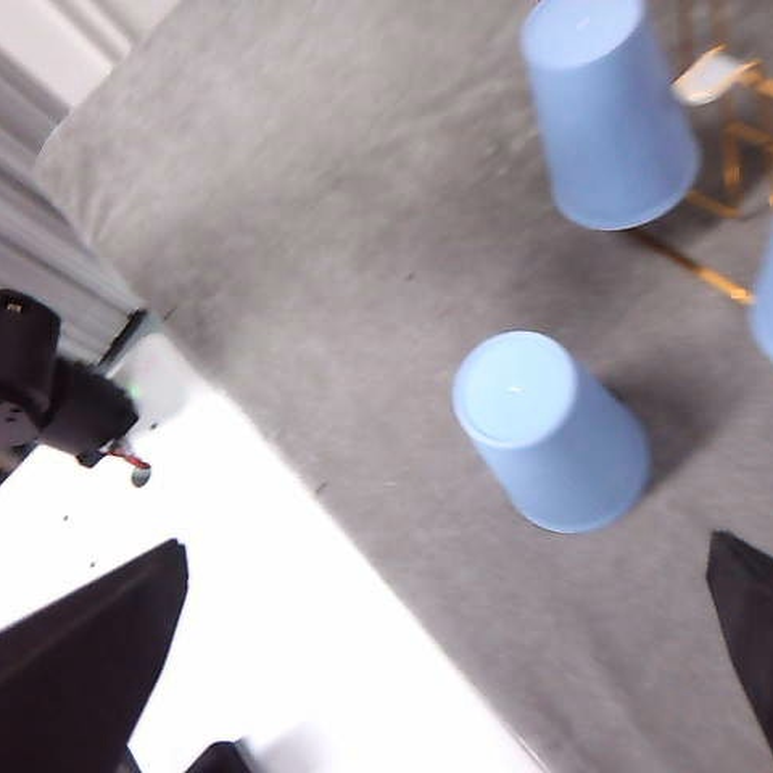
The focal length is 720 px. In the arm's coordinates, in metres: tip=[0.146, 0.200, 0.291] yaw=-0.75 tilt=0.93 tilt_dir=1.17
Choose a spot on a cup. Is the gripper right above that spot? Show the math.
Cup: pixel (566, 450)
Where the gripper would land: (689, 693)
Error right in the picture ≈ -0.026 m
Error up in the picture ≈ 0.092 m
Picture right, in the arm's axes = (cos(yaw), sin(yaw)) = (cos(-0.75), sin(-0.75)) = (0.732, -0.682)
Picture up, in the arm's axes = (-sin(yaw), cos(yaw)) = (0.682, 0.732)
Move = error right × picture right + error up × picture up = -0.026 × (0.732, -0.682) + 0.092 × (0.682, 0.732) = (0.044, 0.085) m
Target = tip + move = (0.146, 0.200) + (0.044, 0.085) = (0.190, 0.285) m
Distance to move = √(0.044² + 0.085²) = 0.096 m
Lined up (within 0.02 m)? 0.096 ≥ 0.02, so no
